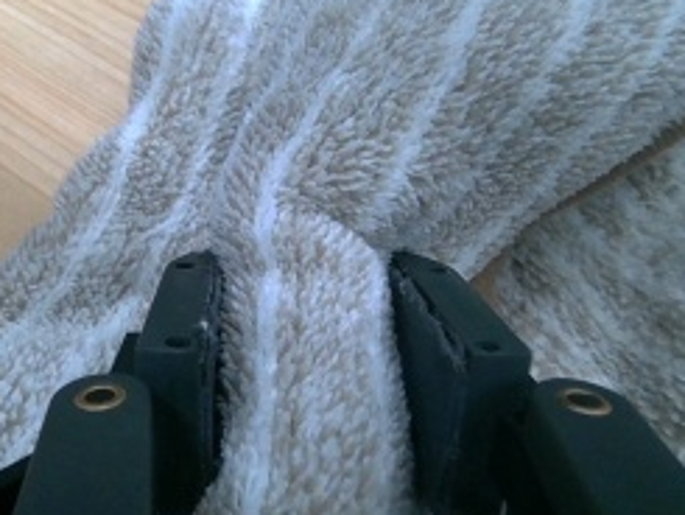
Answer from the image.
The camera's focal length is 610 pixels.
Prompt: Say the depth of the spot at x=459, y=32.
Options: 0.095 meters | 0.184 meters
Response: 0.095 meters

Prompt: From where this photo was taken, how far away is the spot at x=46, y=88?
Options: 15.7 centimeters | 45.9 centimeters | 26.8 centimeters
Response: 15.7 centimeters

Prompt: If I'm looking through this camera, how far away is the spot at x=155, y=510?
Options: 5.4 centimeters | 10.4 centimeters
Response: 5.4 centimeters

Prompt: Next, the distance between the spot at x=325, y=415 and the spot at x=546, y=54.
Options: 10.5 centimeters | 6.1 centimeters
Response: 6.1 centimeters

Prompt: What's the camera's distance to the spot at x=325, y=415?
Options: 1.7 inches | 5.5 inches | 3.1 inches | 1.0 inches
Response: 3.1 inches

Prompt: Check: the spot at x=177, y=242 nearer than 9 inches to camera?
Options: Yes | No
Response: Yes

